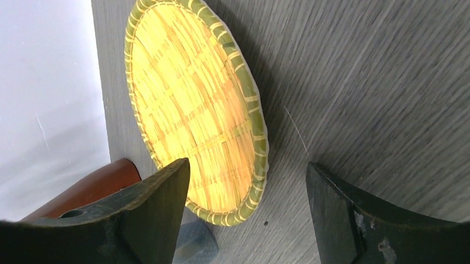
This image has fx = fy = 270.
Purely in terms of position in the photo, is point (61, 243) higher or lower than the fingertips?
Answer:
Point (61, 243) is lower in the photo.
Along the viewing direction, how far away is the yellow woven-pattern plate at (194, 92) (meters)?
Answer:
That's 0.197 m.
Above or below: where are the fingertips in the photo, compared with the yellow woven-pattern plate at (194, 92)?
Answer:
In the photo, the fingertips are below the yellow woven-pattern plate at (194, 92).
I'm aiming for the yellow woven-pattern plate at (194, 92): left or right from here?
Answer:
The yellow woven-pattern plate at (194, 92)? left.
